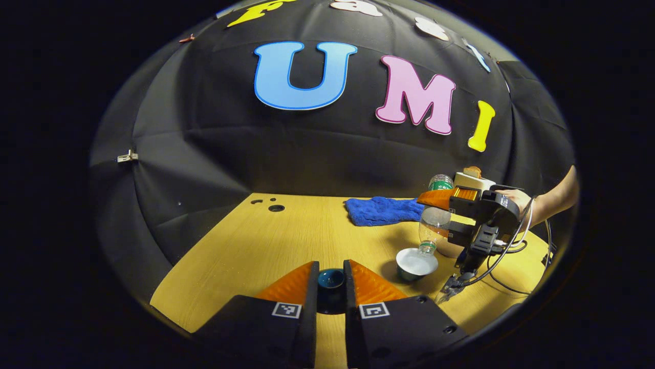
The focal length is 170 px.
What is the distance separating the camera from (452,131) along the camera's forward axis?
497mm

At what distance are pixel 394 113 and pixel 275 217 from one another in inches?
21.54

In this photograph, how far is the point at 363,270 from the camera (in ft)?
0.375

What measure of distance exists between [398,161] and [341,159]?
0.736 ft

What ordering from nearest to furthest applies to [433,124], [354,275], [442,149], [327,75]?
[354,275] < [327,75] < [433,124] < [442,149]

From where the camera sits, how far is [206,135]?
433 millimetres

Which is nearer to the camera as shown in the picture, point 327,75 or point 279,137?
point 327,75

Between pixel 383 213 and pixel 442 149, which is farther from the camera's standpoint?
pixel 442 149

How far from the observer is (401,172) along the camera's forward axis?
0.600 meters

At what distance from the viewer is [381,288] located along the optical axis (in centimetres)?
8.4

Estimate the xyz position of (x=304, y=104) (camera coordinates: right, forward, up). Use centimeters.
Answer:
(-7.1, 43.1, 28.2)

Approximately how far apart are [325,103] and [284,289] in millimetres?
510

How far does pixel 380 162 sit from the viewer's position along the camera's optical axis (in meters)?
0.570

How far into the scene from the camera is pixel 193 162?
1.447ft

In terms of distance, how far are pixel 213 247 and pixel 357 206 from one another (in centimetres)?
44.4

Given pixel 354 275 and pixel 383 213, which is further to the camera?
pixel 383 213

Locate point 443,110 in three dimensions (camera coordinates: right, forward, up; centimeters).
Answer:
(45.8, 44.9, 34.3)

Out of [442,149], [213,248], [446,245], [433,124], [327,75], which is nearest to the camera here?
[213,248]

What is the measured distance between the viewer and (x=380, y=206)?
52.5 cm

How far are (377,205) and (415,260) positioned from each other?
32.8 centimetres

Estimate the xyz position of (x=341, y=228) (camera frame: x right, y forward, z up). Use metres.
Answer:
(0.038, 0.429, -0.130)

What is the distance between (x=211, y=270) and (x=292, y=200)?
0.418 metres

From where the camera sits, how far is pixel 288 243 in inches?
13.57
